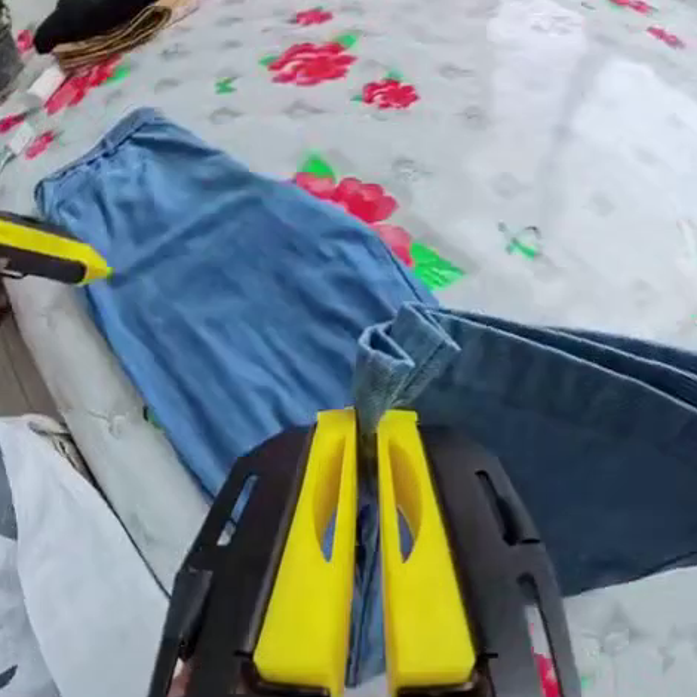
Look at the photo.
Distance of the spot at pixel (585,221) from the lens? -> About 16.8 inches
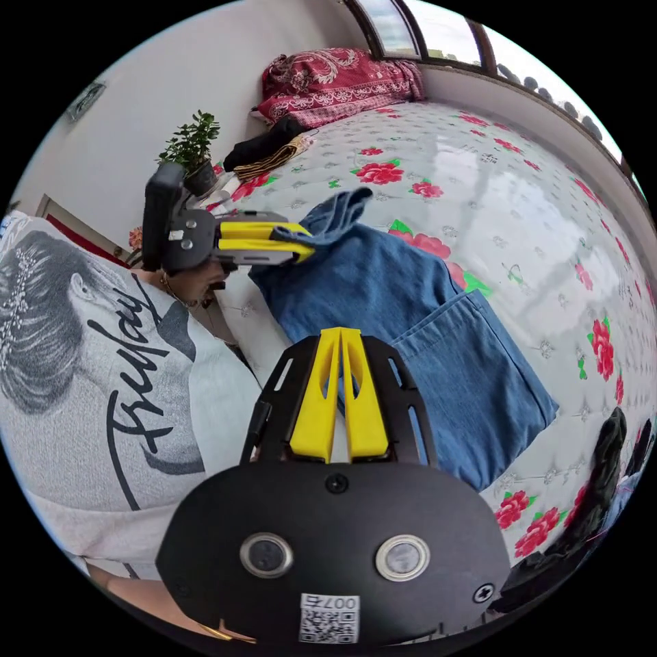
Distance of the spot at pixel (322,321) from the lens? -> About 12.0 inches
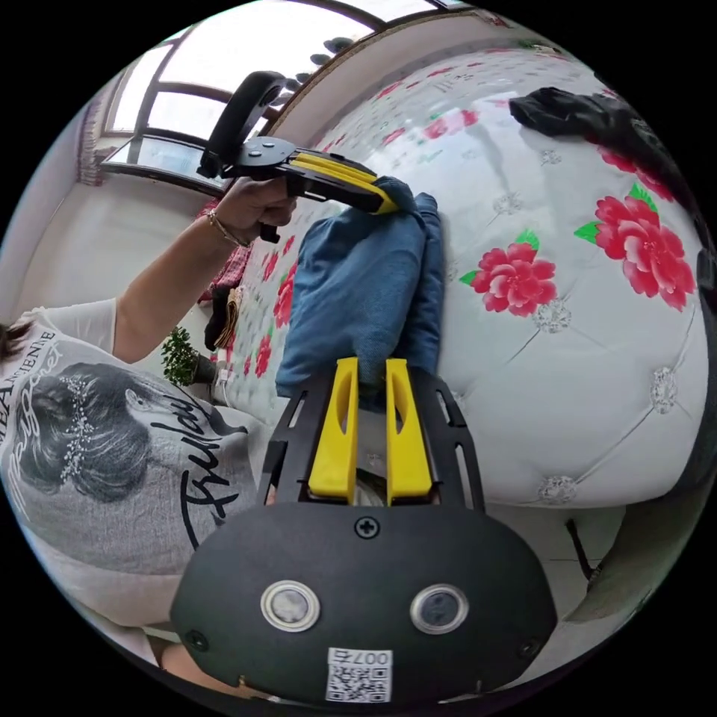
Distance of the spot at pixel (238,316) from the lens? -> About 40.5 inches
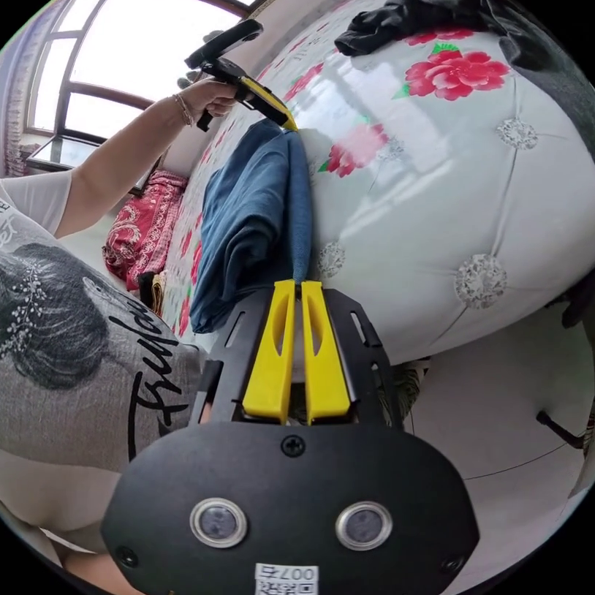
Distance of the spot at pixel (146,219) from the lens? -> About 56.7 inches
